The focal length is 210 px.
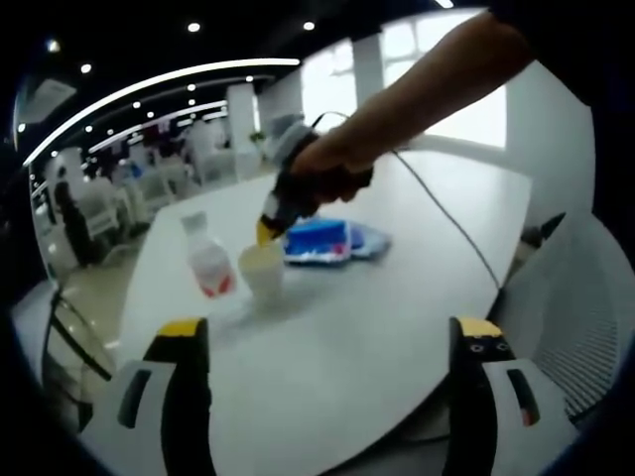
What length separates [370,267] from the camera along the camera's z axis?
15.41 inches

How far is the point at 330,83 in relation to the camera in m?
3.33

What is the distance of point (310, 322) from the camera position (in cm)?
28.6

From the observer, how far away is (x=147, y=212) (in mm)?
1841

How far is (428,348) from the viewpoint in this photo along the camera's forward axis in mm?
225

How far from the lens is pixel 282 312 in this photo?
0.30m

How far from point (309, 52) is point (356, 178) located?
4.96 m

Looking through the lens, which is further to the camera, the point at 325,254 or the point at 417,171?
the point at 417,171

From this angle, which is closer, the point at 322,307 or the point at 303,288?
the point at 322,307

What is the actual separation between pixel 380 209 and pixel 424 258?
260mm

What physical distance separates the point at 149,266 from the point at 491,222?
990 mm

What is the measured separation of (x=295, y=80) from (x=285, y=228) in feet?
17.25

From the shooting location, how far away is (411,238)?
1.534 feet

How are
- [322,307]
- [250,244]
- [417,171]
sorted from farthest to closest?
[417,171] > [250,244] > [322,307]

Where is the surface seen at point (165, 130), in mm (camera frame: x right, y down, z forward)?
(-2317, -1483, 2106)

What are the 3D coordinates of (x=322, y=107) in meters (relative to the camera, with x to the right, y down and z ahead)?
(-0.063, -2.561, 3.762)

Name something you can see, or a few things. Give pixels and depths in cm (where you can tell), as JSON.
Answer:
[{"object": "clear plastic bottle", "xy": [209, 266]}, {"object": "blue plastic pack", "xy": [322, 241], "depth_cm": 42.4}, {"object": "pale yellow paper cup", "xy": [262, 272], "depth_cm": 28.1}]

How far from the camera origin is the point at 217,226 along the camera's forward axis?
0.60m
